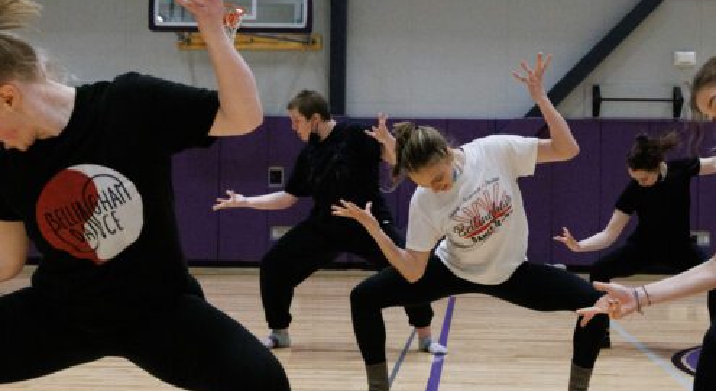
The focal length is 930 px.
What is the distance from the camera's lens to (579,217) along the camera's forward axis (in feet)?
43.5

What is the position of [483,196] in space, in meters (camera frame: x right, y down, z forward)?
(0.54, 0.00, 3.95)

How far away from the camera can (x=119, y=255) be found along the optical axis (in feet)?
7.60

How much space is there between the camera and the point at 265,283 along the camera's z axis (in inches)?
249

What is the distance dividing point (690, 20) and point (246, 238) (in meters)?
7.16

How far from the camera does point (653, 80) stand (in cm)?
1336

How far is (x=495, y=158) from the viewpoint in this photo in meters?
4.08

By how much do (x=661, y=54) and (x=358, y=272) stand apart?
5453mm

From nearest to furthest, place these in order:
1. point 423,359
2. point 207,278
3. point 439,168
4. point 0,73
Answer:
1. point 0,73
2. point 439,168
3. point 423,359
4. point 207,278

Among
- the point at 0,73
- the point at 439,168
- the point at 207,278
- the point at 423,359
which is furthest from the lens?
the point at 207,278

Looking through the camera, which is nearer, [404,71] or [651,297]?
[651,297]

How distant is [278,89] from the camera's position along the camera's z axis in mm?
14028

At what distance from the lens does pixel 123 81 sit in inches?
94.6

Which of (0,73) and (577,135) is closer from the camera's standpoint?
(0,73)

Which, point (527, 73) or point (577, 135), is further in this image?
point (577, 135)

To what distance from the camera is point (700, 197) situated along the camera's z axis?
1305cm

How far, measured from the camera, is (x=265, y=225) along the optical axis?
1374 cm

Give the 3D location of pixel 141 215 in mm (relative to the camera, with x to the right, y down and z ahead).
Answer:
(-524, 51, 2321)

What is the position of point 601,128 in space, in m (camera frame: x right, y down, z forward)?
(3.49, -0.96, 13.20)

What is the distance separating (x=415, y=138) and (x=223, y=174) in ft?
33.7

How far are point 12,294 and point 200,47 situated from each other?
39.4 ft

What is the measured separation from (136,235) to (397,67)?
464 inches

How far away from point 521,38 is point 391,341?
7881mm
